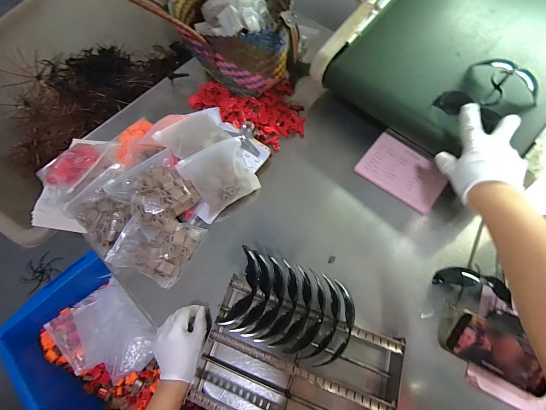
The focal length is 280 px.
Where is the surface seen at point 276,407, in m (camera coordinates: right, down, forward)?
(0.006, 0.332, 0.460)

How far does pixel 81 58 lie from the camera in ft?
3.84

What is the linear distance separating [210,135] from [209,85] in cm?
22.4

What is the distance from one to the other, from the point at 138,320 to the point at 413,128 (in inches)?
29.62

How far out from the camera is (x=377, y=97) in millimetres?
596

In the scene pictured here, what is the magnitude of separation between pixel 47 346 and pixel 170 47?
5.146ft

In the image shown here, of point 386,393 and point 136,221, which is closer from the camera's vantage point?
point 386,393

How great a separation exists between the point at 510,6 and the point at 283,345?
0.80m

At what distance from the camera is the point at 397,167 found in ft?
2.07

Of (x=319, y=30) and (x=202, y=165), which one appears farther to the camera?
(x=319, y=30)

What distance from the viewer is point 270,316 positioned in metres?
0.47

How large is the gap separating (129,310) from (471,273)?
2.437 feet

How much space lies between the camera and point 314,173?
2.113 feet

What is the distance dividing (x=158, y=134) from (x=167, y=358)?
431 millimetres

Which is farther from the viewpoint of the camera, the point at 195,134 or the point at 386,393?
the point at 195,134

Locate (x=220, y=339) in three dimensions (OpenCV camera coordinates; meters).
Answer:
(-0.087, 0.223, 0.465)

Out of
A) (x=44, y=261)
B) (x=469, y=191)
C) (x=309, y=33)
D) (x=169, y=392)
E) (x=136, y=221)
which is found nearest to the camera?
(x=469, y=191)

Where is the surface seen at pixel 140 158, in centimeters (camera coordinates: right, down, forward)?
(-30.1, -10.6, 63.5)

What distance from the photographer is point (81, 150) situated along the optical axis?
62.9cm

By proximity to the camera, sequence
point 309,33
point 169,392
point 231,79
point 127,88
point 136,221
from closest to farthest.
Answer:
point 169,392 → point 136,221 → point 231,79 → point 309,33 → point 127,88

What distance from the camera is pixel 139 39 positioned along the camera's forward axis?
1424mm

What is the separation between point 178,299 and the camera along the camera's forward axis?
0.56m

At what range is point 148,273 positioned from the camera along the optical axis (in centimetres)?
55.0
